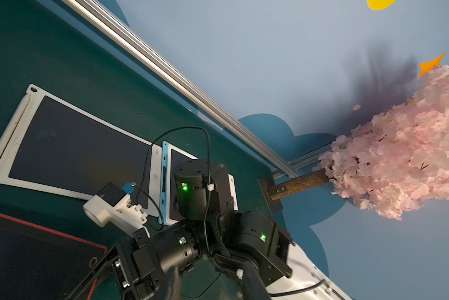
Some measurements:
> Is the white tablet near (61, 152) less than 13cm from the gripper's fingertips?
No
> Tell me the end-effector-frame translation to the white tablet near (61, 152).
Left 22.7cm; down 5.8cm; forward 21.0cm
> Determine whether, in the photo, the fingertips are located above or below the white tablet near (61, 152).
Below
